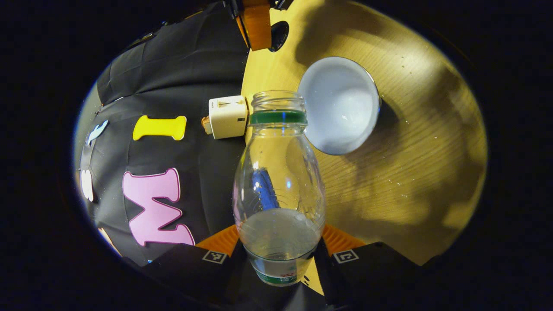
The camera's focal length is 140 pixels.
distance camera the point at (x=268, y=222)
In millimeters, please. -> I'd estimate 74 mm.
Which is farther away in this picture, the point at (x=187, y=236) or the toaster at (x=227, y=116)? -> The toaster at (x=227, y=116), by depth.
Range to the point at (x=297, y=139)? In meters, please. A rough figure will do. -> Looks like 0.08 m.
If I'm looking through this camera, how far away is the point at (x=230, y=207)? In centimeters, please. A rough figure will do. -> I'd say 45 cm.
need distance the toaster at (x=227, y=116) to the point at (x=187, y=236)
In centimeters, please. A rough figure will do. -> About 51 cm.
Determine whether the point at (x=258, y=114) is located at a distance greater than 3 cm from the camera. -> Yes
